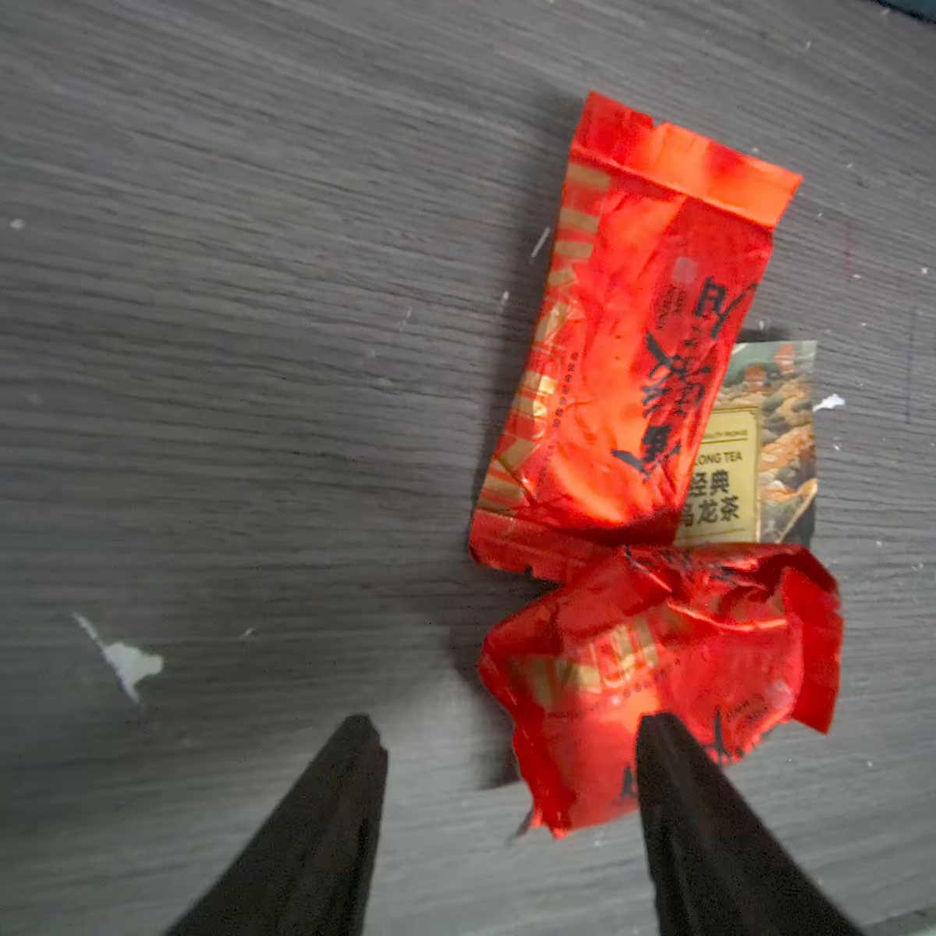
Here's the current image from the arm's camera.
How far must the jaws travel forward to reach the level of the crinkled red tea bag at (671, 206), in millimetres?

69 mm

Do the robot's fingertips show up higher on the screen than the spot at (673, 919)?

yes

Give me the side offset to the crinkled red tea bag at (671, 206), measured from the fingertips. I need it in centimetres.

4.0 cm right

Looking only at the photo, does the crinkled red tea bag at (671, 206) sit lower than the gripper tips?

no

